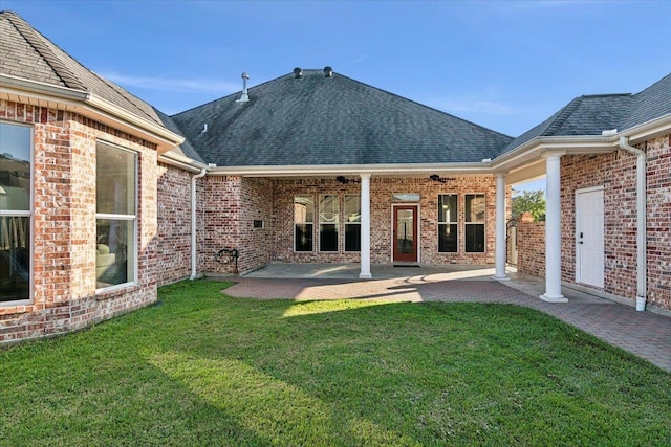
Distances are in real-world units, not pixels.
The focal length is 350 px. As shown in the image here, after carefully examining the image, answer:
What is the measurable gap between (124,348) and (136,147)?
341 centimetres

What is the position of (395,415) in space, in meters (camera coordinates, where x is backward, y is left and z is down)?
(-2.72, -0.47, 1.51)

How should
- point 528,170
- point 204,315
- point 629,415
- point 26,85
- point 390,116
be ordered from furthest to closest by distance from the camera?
1. point 390,116
2. point 528,170
3. point 204,315
4. point 26,85
5. point 629,415

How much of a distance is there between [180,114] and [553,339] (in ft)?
44.3

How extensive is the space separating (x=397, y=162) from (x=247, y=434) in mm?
8218

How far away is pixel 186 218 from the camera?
364 inches

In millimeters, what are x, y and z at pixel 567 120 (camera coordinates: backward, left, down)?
(-7129, -4780, -2115)

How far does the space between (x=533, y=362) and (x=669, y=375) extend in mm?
1216

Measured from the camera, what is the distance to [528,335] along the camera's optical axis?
4.72 meters

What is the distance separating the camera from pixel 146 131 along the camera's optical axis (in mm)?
5828

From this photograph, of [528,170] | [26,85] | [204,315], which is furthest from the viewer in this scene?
[528,170]

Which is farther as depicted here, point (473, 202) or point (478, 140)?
point (473, 202)

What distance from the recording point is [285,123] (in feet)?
38.9

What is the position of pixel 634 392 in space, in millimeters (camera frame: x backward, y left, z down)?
(-3109, -2687, 1515)

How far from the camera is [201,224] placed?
1002cm

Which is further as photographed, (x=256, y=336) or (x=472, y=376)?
(x=256, y=336)

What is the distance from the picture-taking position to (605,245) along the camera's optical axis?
23.5 feet

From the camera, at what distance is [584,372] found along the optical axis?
11.6 ft

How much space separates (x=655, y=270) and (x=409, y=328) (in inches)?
183

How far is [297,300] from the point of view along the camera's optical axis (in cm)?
684

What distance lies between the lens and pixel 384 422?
2.62 metres

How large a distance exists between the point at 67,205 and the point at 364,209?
672 centimetres
